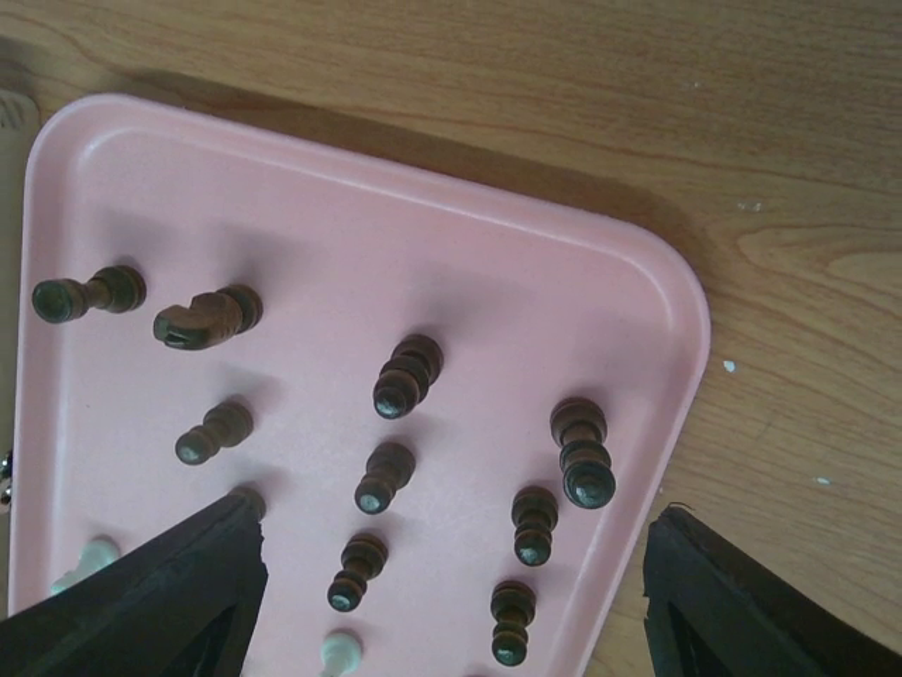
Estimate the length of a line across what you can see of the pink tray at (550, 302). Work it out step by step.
Actual size ~ 22.0 cm
Edge pixels: (20, 344), (650, 502)
Size in the image = sqrt((650 - 20)**2 + (502 - 344)**2) = 650 px
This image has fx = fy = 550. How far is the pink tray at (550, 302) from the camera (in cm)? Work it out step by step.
Depth = focal length * actual size / size in the image = 550 * 22.0 / 650 = 18.6 cm
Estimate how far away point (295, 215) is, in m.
0.178
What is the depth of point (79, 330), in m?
0.201
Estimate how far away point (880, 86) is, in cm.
14.6
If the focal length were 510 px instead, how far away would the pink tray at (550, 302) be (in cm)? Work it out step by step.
Depth = focal length * actual size / size in the image = 510 * 22.0 / 650 = 17.3 cm
